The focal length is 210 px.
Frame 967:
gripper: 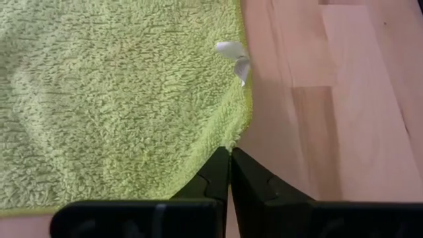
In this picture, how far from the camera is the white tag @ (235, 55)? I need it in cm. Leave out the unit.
14.5
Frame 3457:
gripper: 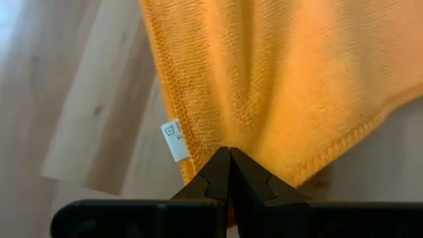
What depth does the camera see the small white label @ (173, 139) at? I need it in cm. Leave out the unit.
10.9
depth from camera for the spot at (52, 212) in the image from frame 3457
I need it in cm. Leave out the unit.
11.0
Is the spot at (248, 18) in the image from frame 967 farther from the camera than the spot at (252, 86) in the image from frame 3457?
yes
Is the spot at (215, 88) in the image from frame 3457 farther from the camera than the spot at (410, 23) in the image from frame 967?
no
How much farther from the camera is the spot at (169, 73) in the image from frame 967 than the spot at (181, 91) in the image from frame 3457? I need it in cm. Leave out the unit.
2.9
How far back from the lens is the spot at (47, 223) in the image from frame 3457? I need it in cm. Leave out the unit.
10.9
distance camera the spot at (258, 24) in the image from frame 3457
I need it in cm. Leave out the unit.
11.9
